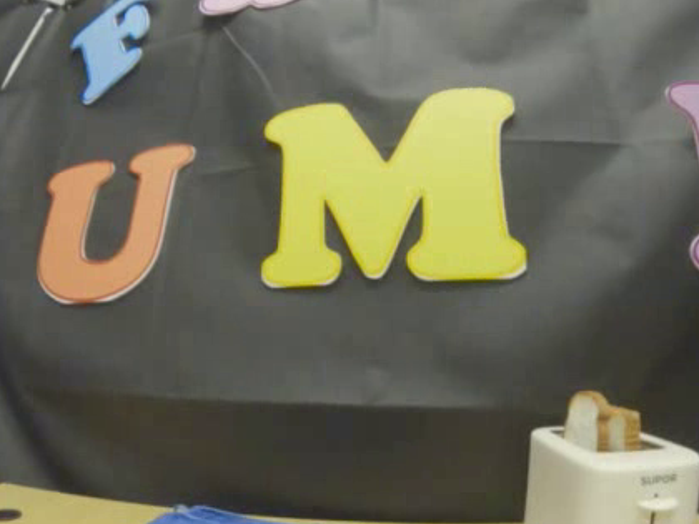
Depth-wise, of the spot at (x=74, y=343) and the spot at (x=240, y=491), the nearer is the spot at (x=240, y=491).
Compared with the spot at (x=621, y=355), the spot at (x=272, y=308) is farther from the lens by 0.151 metres.
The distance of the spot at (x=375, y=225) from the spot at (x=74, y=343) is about 0.525 metres.
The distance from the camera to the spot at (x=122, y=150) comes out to 0.920 metres.
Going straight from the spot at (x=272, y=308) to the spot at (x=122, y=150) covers 0.494 metres.
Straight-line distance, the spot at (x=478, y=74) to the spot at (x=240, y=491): 0.765 metres.
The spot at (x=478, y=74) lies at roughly 0.741 metres from the camera.
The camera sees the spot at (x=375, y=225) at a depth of 0.716 metres.
